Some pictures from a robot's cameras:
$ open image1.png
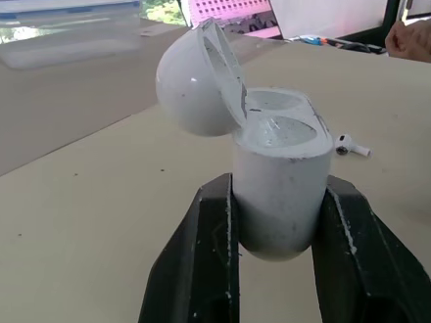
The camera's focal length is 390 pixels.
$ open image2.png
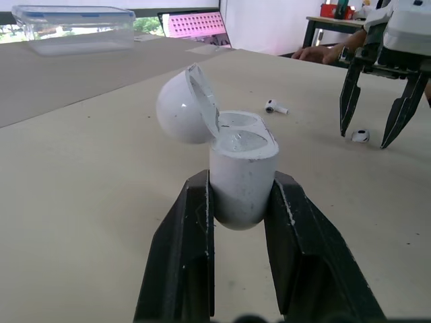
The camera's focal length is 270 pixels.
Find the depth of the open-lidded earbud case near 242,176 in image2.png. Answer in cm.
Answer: I'd estimate 7.2 centimeters.
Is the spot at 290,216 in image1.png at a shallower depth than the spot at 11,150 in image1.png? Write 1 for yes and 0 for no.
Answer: 1
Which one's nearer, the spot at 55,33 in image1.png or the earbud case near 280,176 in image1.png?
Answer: the earbud case near 280,176 in image1.png
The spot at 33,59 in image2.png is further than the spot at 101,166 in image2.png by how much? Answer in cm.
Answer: About 24.6 centimeters.
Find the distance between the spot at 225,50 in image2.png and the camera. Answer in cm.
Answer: That's 64.4 centimeters.
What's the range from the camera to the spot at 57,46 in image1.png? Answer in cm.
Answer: Depth: 51.3 centimeters.
